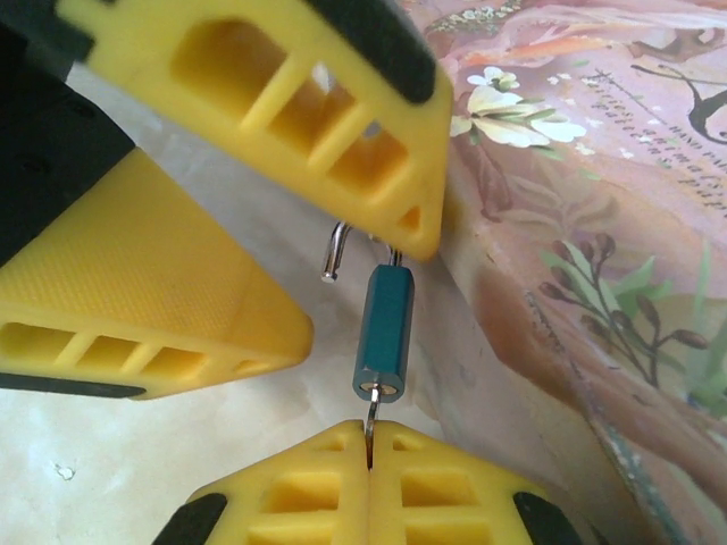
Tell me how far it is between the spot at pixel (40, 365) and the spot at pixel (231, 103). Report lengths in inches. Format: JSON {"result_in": 2}
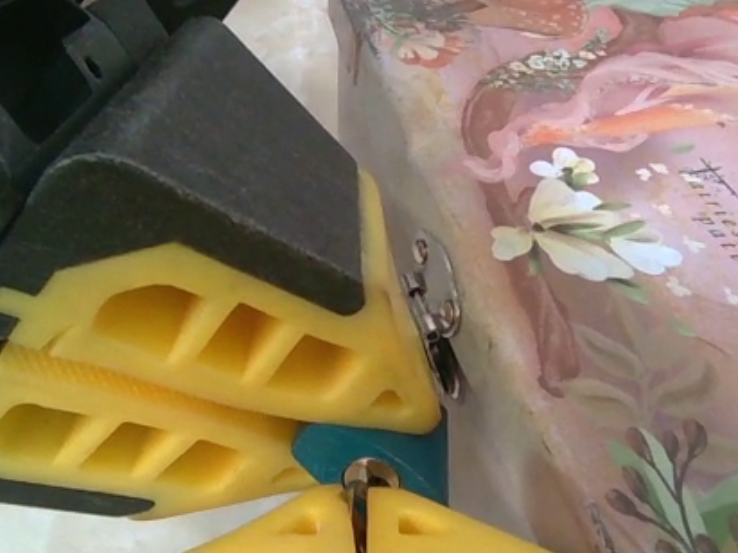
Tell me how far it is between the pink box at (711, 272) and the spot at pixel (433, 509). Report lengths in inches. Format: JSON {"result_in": 3}
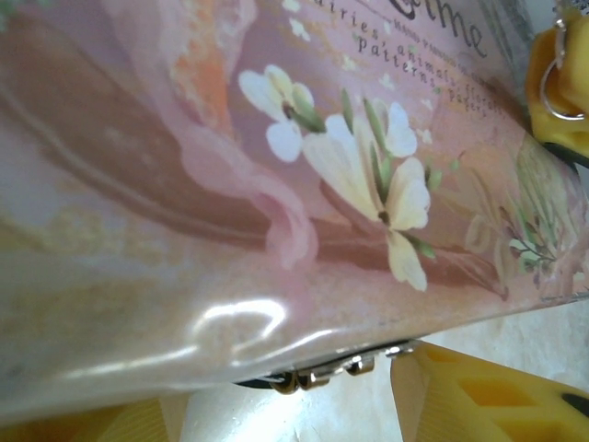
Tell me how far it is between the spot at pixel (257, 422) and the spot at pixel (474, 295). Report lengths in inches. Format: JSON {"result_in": 4}
